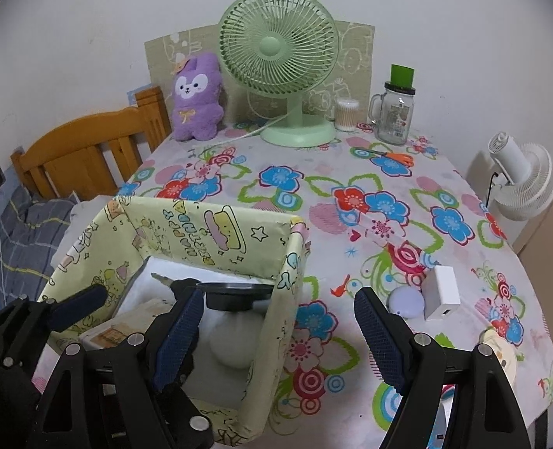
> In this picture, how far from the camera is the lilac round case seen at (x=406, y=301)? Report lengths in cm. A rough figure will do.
21 centimetres
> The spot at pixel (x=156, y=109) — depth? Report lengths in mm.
533 millimetres
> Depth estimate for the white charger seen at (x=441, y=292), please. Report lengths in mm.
181 millimetres
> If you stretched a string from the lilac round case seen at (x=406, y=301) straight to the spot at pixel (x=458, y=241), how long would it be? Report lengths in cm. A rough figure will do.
15 centimetres
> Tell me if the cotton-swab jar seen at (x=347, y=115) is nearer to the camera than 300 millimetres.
no
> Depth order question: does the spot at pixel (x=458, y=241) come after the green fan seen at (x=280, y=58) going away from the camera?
no
